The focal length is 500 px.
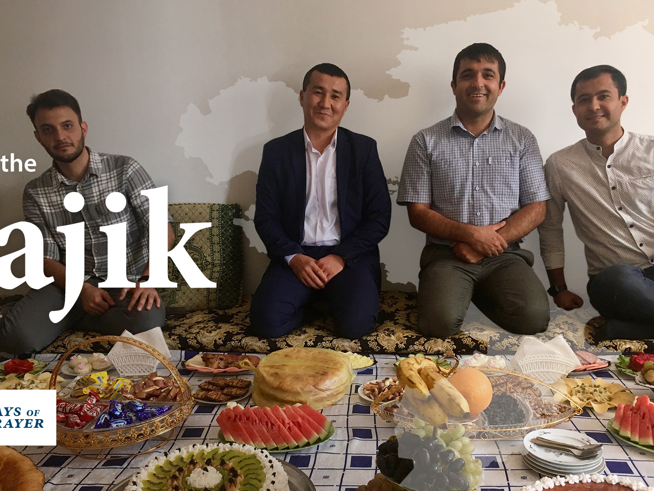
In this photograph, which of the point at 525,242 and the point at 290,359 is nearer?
the point at 290,359

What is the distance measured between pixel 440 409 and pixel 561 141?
1638 mm

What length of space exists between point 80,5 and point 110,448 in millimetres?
2017

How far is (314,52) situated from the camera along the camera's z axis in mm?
2348

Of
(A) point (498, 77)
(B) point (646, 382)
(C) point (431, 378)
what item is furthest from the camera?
(A) point (498, 77)

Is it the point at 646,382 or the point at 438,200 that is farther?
the point at 438,200

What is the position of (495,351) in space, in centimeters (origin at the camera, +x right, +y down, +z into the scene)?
(63, 40, 191)

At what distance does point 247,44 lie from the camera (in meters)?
2.34

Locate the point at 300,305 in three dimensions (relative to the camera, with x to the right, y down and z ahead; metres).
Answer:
(-0.11, 0.25, 2.07)

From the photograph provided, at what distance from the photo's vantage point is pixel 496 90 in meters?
2.18

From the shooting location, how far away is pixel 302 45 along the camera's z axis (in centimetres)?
234

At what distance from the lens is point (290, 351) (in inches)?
57.3

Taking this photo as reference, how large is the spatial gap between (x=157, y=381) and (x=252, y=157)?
4.44 ft

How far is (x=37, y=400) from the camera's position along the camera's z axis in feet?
4.22

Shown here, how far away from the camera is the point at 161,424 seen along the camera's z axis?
3.68ft

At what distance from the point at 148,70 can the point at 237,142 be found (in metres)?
0.53

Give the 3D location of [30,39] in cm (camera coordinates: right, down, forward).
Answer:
(-138, -96, 224)

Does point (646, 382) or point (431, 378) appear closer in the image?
point (431, 378)

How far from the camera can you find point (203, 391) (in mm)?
1421

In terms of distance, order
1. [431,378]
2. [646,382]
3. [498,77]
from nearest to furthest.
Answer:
[431,378] → [646,382] → [498,77]

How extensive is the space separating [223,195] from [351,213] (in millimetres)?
677

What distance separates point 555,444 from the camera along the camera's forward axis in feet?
3.46

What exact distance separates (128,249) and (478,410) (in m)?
1.68
